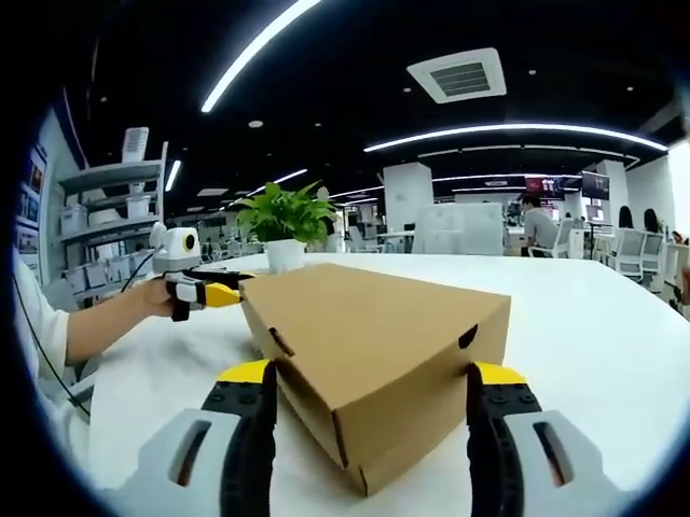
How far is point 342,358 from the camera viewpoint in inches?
3.85

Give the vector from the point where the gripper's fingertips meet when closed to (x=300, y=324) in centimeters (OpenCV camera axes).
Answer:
(-5.2, -1.5, 1.2)

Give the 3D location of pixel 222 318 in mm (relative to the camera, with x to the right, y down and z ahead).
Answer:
(-288, 114, 392)

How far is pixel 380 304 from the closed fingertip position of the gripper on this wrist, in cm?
4.6

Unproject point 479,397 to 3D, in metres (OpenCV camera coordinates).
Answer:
(0.048, 0.056, 0.072)

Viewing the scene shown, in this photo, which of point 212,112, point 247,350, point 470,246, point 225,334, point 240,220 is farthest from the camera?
point 212,112

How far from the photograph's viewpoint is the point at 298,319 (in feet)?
0.489

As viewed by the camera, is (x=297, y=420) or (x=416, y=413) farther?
(x=297, y=420)

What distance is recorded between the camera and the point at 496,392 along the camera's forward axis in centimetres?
6.9

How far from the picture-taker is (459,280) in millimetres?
553

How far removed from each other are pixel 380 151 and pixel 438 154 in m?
1.404

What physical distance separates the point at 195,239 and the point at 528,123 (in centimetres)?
431.5

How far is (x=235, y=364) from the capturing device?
0.235 metres

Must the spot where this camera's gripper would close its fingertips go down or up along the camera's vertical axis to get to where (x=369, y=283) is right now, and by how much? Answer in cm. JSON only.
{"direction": "up", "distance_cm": 3.4}

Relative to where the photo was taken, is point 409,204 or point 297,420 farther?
point 409,204

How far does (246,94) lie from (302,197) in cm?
247.7

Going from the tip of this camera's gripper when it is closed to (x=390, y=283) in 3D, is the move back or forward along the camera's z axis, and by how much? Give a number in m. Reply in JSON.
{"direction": "forward", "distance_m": 0.092}

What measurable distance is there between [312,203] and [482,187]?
572.7 centimetres

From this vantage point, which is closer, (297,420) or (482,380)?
(482,380)

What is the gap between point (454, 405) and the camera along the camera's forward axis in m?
0.110

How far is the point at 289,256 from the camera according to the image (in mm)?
764

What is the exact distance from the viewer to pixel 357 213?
542.6 centimetres

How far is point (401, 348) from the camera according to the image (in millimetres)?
101

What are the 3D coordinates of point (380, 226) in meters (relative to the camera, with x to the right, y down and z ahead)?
(0.419, -0.867, 5.374)

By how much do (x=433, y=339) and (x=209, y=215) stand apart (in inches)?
253.81

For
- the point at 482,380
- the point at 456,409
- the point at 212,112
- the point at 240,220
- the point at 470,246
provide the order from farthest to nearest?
the point at 212,112 > the point at 470,246 > the point at 240,220 > the point at 456,409 > the point at 482,380

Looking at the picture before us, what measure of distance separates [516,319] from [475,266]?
16.98 inches
